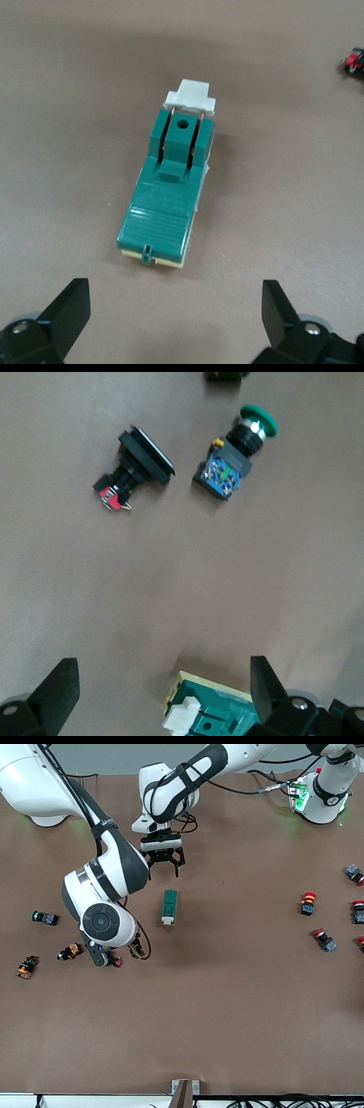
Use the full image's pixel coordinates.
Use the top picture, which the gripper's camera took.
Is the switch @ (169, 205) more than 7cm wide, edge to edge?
no
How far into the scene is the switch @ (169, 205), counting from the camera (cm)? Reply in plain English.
It's about 19.8cm away.
